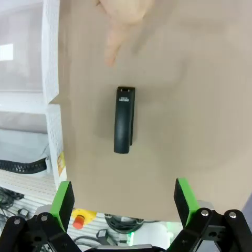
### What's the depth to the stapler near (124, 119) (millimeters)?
325 mm

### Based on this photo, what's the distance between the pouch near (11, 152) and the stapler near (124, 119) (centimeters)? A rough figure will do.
27 cm

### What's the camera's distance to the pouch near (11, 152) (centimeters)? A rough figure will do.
37 cm

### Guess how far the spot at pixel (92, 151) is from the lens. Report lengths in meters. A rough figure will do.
0.41 m

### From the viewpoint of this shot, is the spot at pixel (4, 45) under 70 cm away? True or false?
true

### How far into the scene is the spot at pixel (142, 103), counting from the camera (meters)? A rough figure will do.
0.36 m

